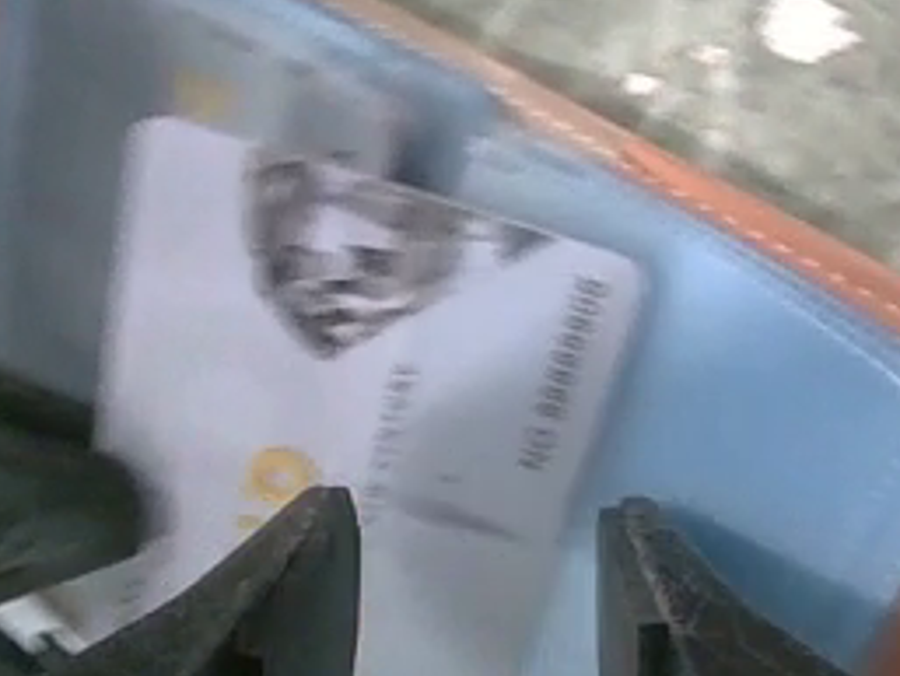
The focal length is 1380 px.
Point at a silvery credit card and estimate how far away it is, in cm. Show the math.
Location: (320, 323)
Edges: (98, 402), (559, 548)
Size in the image = √((559 - 98)² + (548 - 402)²) = 484 px
Physical size ≈ 5.7 cm
Distance from the camera = focal length × physical size / size in the image = 1380 × 5.7 / 484 = 16.3 cm
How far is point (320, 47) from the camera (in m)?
0.15
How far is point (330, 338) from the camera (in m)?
0.15
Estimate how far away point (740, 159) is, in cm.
13.7
